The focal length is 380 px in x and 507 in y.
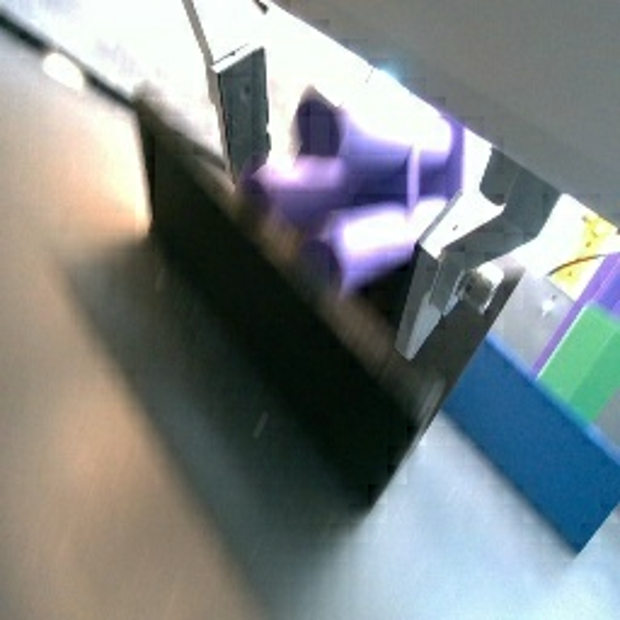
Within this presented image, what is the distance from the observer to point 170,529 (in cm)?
6.7

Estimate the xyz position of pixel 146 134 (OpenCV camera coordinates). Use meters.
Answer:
(-0.052, -0.044, 0.125)

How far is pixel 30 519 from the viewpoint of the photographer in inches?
2.13

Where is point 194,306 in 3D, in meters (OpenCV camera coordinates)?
(-0.039, -0.001, 0.135)

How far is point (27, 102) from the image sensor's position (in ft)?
0.560

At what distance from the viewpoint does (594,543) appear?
27.2 centimetres

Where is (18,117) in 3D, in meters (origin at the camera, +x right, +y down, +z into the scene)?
(-0.117, -0.059, 0.153)

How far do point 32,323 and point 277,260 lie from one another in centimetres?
5.6

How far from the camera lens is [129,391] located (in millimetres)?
85

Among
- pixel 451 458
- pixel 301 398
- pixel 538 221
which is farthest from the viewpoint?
pixel 451 458

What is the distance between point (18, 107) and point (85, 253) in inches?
3.53

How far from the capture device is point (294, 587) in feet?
0.247

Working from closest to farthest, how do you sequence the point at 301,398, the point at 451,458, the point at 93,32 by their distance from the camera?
the point at 301,398 < the point at 451,458 < the point at 93,32

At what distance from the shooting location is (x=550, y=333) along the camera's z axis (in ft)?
1.712

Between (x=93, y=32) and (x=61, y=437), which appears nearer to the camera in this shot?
(x=61, y=437)

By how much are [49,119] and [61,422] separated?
0.502 feet

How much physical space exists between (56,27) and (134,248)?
0.651 ft

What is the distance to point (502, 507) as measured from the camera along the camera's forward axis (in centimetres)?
19.6

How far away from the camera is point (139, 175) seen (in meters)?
0.200

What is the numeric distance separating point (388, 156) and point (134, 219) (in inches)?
4.08

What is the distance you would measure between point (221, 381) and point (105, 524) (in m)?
0.053

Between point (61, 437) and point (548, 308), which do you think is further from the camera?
point (548, 308)

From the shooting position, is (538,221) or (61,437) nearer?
(61,437)
